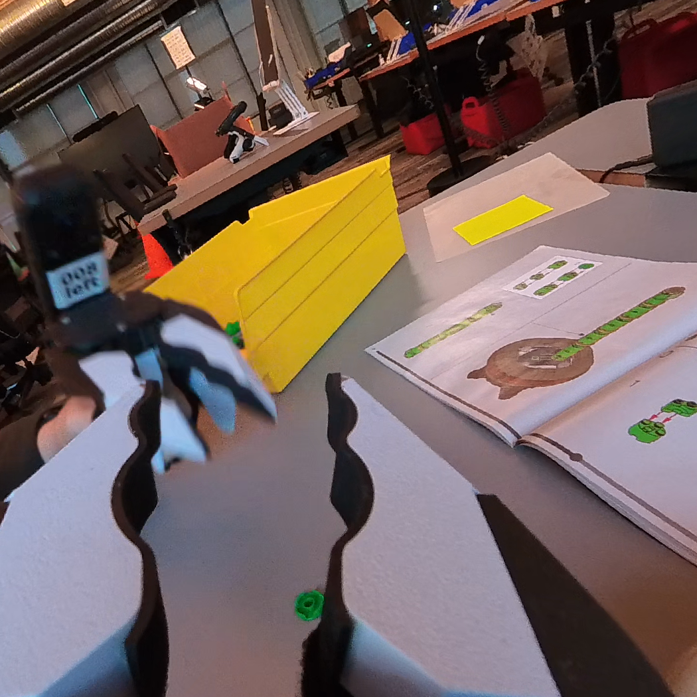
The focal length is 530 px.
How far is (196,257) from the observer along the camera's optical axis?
64.2 centimetres

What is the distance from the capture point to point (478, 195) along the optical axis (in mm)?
724

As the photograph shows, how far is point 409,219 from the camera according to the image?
76.3 cm

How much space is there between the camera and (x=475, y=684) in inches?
2.45

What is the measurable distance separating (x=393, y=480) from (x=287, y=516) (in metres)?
0.237

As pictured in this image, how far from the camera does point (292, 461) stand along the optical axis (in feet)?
1.200

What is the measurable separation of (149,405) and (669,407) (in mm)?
245

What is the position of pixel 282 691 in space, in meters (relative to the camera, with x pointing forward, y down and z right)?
(0.213, 0.151, -0.029)

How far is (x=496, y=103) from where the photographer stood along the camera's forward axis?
3.446 metres

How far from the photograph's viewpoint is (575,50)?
3167 mm

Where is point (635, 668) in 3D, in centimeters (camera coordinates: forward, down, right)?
(6.8, 4.0, 3.4)

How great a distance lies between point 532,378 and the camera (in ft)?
1.135

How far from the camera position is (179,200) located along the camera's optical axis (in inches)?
68.21

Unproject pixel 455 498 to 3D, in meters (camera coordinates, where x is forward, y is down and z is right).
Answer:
(0.095, 0.027, 0.017)
